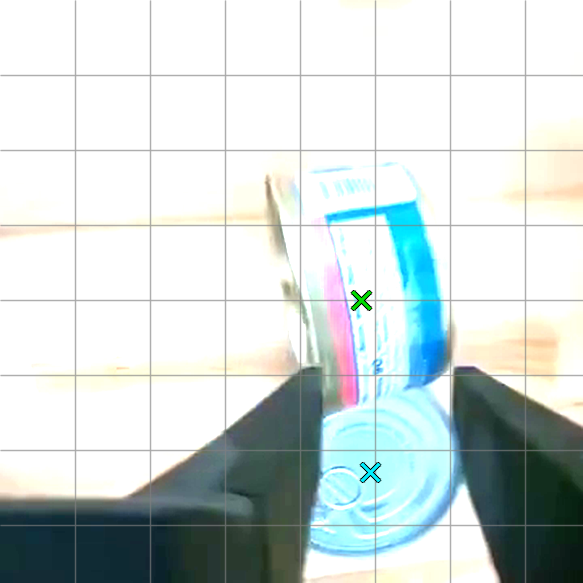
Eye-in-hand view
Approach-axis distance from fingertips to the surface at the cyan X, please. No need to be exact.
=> 86 millimetres
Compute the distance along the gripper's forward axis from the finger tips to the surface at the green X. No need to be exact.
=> 30 millimetres
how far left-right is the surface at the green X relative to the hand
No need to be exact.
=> left by 5 millimetres
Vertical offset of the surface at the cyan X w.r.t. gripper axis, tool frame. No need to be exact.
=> down by 90 millimetres
